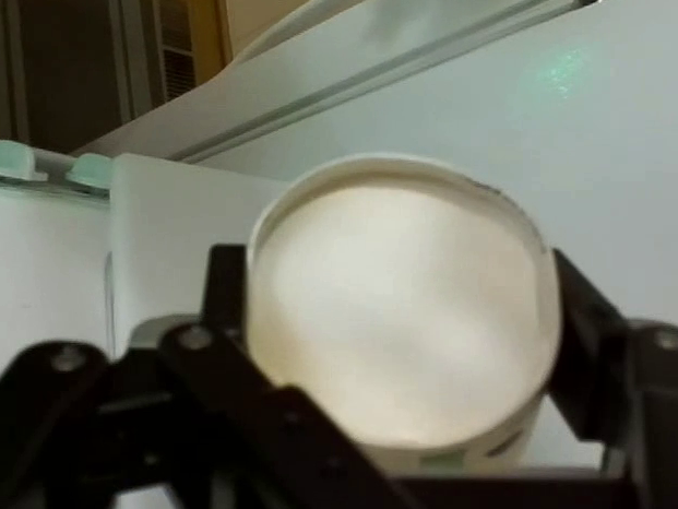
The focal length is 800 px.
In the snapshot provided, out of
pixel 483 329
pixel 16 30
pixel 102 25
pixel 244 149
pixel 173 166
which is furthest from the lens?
pixel 102 25

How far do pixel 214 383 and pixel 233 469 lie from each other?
1.5cm

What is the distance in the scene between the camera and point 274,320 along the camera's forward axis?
152mm

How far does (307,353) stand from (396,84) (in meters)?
0.631

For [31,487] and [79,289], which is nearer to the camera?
[31,487]

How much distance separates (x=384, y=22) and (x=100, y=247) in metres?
0.375

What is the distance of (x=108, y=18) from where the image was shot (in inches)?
71.24

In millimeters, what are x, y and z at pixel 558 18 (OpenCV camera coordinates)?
(171, -188, 653)

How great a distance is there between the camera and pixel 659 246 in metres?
0.600

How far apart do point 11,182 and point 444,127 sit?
375 mm

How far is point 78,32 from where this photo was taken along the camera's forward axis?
1.735m

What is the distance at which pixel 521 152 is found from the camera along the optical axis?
2.195 feet

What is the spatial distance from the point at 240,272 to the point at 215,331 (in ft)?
0.081

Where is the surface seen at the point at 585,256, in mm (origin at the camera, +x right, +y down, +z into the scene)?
(182, 0, 633)

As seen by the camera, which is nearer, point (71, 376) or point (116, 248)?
point (71, 376)

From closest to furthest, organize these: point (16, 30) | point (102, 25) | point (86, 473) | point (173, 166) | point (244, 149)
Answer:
1. point (86, 473)
2. point (173, 166)
3. point (244, 149)
4. point (16, 30)
5. point (102, 25)

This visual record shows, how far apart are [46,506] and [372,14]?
721mm

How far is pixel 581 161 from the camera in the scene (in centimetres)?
63.7

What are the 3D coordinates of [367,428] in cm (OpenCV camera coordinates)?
(0.4, 3.0, 14.3)

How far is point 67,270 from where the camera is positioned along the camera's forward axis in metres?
0.499

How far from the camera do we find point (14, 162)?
527 millimetres

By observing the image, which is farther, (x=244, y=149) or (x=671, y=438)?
(x=244, y=149)

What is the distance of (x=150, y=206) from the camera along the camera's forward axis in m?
0.547
